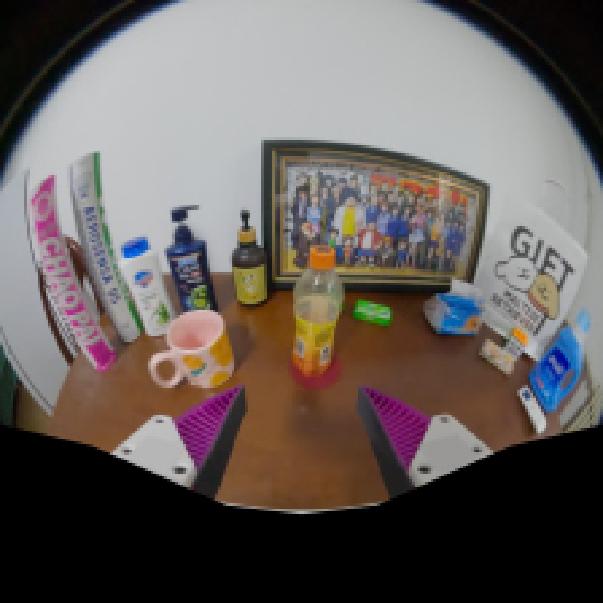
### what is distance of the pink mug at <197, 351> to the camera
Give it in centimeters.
29

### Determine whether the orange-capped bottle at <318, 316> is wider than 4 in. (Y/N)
N.

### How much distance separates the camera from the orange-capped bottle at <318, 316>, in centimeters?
29

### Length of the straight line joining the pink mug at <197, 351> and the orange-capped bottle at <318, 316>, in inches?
7

